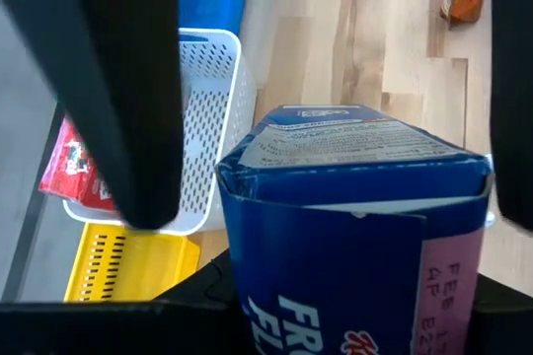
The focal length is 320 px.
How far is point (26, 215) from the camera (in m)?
1.42
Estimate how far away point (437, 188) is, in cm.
4.7
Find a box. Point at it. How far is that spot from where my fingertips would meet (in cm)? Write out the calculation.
Where the fingertips would meet: at (326, 236), depth ~ 11.0 cm
Box: at (353, 227), depth ~ 4.5 cm
Forward = object depth - fingertip depth = 4.5 - 11.0 = -6.5 cm
Right of the fingertips ~ -0.2 cm
Down from the fingertips ~ -1.3 cm
Distance = sqrt(forward**2 + right**2 + down**2) = sqrt((-6.5)**2 + (-0.2)**2 + (-1.3)**2) = 6.6 cm
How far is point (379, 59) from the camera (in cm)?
35.8
